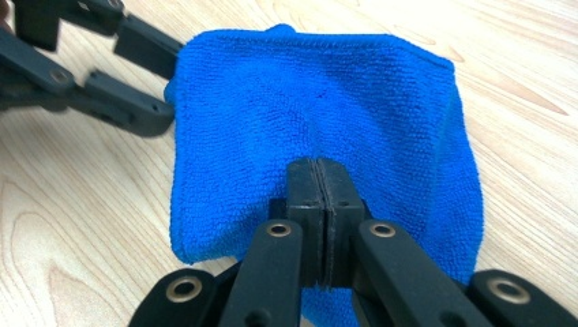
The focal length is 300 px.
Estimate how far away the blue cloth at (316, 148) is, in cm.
14.0
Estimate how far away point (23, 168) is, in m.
0.181
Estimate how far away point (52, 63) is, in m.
0.116
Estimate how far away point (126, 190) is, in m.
0.171
